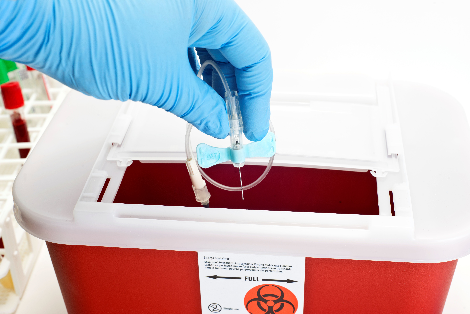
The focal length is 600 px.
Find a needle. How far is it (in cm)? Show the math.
Location: (240, 182)
Edges: (239, 165), (243, 200)
Span in the image = √((243 − 239)² + (200 − 165)²) = 35 px
Physical span ≈ 1.9 cm
Depth = focal length × physical span ÷ span in the image = 600 × 1.9 ÷ 35 = 32.6 cm
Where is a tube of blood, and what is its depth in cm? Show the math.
Location: (39, 84)
Edges: (27, 65), (48, 100)
Span in the image = √((48 − 27)² + (100 − 65)²) = 41 px
Physical span ≈ 3.1 cm
Depth = focal length × physical span ÷ span in the image = 600 × 3.1 ÷ 41 = 45.4 cm
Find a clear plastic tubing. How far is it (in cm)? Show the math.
Location: (232, 144)
Edges: (208, 59), (238, 190)
Span in the image = √((238 − 208)² + (190 − 59)²) = 134 px
Physical span ≈ 6.9 cm
Depth = focal length × physical span ÷ span in the image = 600 × 6.9 ÷ 134 = 30.9 cm
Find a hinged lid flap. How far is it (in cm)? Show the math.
Location: (293, 123)
Edges: (117, 137), (396, 123)
Span in the image = √((396 − 117)² + (137 − 123)²) = 279 px
Physical span ≈ 15.4 cm
Depth = focal length × physical span ÷ span in the image = 600 × 15.4 ÷ 279 = 33.1 cm
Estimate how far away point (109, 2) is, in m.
0.249
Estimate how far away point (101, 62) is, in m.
0.252
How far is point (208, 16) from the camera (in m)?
0.274
